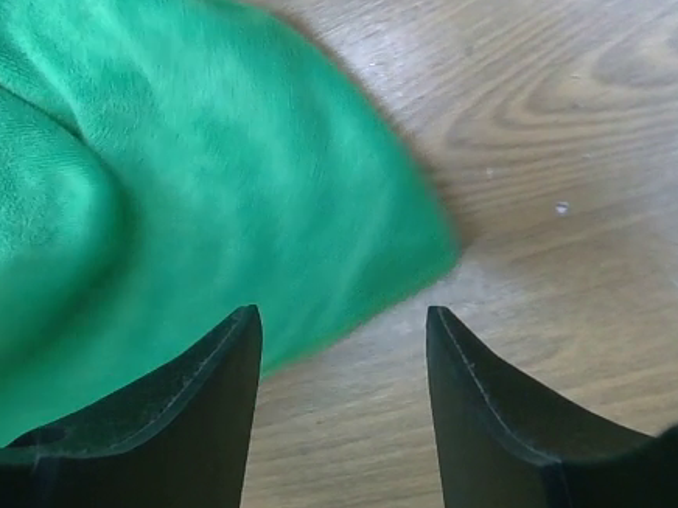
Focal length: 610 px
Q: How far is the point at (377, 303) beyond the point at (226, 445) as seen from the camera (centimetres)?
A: Close to 10.0 cm.
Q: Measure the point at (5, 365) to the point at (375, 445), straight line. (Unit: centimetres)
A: ~14.9 cm
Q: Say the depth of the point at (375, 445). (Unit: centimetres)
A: Roughly 23.5 cm.
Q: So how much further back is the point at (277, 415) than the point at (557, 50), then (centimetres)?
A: About 7.4 cm.
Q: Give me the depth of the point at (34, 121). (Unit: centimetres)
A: Approximately 21.1 cm.
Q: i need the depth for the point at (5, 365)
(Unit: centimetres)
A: Estimated at 24.7 cm.
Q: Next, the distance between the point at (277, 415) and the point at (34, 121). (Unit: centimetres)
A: That's roughly 14.0 cm.
